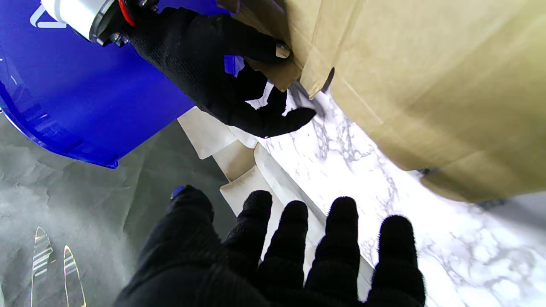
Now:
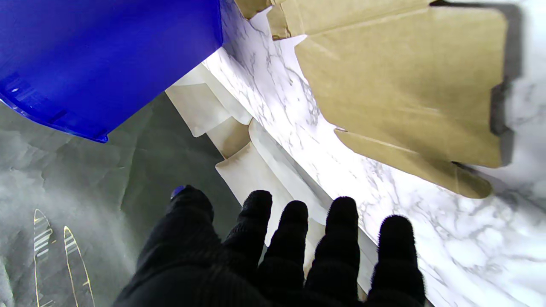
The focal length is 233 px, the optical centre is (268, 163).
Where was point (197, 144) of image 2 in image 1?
[203, 167]
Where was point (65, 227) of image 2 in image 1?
[66, 247]
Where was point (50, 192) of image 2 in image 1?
[53, 210]
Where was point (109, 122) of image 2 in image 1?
[121, 148]
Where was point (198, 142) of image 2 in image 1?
[204, 165]
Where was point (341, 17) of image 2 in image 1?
[355, 69]
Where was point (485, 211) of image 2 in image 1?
[500, 262]
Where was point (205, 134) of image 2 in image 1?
[211, 157]
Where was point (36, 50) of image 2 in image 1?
[59, 85]
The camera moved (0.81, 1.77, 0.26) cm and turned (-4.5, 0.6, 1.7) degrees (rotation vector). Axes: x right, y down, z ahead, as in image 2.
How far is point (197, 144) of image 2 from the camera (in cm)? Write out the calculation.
Match in image 1: (203, 167)
Lens distortion: small
Corrected for the turn = (203, 167) rotated by (4.5, -0.6, -1.7) degrees = (200, 151)
Disparity in y = 151 − 144 = 7 px, too small to triangulate
Estimated depth ≈ 77.8 cm
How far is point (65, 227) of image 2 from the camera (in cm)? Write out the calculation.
Match in image 1: (66, 247)
Lens distortion: small
Corrected for the turn = (66, 247) rotated by (4.5, -0.6, -1.7) degrees = (69, 233)
Disparity in y = 233 − 227 = 6 px, too small to triangulate
Estimated depth ≈ 66.2 cm
